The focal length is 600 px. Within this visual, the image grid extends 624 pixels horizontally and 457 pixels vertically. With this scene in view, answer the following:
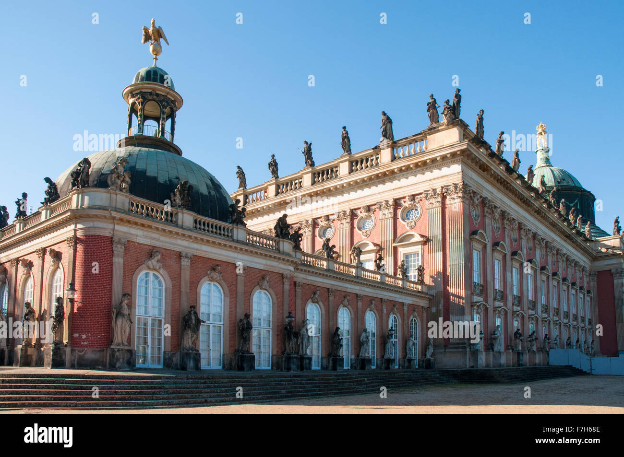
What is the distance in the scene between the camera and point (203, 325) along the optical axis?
23656 mm

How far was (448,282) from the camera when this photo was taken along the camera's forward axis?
3581 cm

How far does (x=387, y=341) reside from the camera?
107 feet

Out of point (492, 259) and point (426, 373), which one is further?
point (492, 259)

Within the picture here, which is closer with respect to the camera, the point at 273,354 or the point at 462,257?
the point at 273,354

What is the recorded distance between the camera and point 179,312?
22688mm

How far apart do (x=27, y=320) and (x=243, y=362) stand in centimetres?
847

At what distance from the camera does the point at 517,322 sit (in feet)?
140

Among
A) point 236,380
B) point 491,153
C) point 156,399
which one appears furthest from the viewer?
point 491,153

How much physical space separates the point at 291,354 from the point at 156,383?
31.3 feet

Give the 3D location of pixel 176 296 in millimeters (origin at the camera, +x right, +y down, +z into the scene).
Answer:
(-5102, 2556, 22672)

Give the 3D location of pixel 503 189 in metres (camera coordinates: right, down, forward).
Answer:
(13.24, -2.72, 41.56)

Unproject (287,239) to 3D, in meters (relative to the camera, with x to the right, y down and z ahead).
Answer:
(-1.13, 0.49, 28.08)

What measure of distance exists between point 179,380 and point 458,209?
885 inches

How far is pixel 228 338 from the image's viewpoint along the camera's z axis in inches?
963

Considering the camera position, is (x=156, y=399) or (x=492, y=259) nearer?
(x=156, y=399)

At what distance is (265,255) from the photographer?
1038 inches

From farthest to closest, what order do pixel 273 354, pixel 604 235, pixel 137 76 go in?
pixel 604 235 → pixel 137 76 → pixel 273 354

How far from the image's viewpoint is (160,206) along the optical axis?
74.7 ft

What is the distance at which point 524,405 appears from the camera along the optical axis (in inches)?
731

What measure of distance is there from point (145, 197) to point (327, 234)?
746 inches

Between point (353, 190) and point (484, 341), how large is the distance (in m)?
13.1

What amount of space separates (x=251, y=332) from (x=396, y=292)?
1184 centimetres
